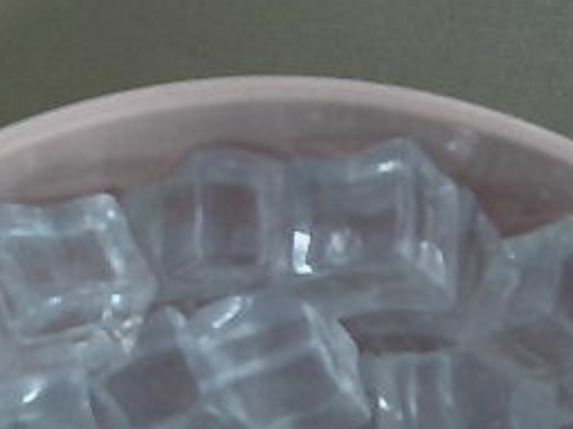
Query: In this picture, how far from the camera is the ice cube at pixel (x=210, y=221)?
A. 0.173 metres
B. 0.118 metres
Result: A.
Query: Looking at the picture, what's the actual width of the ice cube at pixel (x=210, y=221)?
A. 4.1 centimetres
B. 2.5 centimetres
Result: B.
